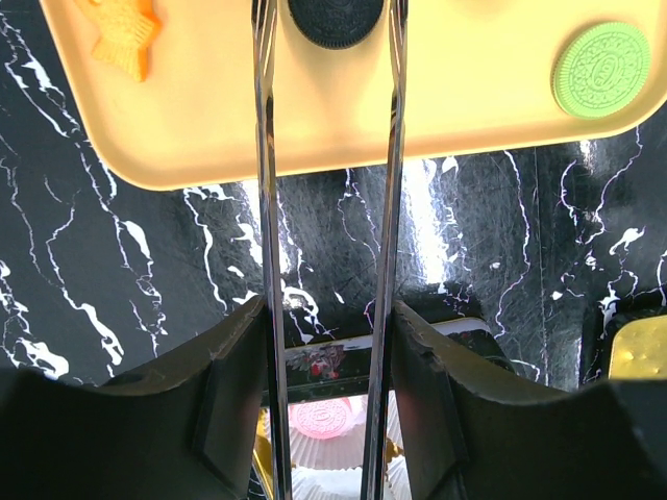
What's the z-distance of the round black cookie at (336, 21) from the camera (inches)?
Maybe 7.7 in.

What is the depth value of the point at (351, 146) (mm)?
The depth is 228 mm.

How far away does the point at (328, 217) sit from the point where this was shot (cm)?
Maybe 24.8 cm.

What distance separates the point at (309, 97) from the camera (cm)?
The camera is 21.8 cm from the point at (309, 97).

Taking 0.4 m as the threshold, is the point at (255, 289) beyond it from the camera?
no

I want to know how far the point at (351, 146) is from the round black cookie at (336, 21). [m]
Estimated: 0.062 m.

